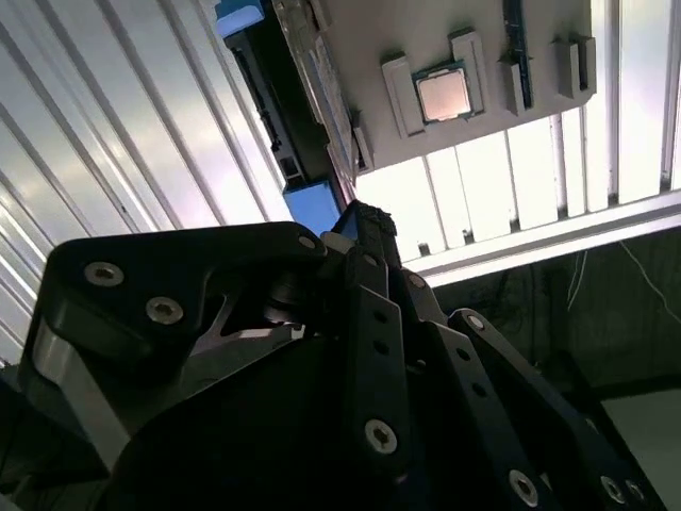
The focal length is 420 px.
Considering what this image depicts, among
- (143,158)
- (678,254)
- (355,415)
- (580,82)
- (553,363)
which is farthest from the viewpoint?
(553,363)

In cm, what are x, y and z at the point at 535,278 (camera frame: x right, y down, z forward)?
(64.0, 8.1, 136.4)

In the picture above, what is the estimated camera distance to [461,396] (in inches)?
3.14

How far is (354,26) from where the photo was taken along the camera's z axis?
0.276 meters

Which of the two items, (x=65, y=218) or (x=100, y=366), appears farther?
(x=65, y=218)

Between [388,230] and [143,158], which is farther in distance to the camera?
[143,158]

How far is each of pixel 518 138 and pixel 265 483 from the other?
1.074ft

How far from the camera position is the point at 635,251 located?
1.318 metres

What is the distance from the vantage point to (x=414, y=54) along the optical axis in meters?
0.284

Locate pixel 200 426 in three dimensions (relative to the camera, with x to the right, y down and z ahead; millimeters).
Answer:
(-20, 25, 61)

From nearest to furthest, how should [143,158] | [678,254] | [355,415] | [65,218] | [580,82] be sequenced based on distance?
[355,415] < [580,82] < [143,158] < [65,218] < [678,254]

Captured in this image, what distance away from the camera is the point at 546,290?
138.5cm

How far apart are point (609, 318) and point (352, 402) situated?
1685 mm

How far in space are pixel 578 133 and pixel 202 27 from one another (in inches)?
11.28

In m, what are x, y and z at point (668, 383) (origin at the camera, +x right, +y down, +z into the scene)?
(1.272, 0.501, 1.606)

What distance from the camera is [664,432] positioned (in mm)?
1521

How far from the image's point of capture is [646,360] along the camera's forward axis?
155.6cm

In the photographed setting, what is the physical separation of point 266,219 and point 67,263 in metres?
0.300

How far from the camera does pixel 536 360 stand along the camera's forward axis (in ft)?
5.086

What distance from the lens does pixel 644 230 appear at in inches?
14.20

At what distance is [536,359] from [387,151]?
1.487m

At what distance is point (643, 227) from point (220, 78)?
0.366 metres

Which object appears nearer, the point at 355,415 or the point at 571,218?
the point at 355,415
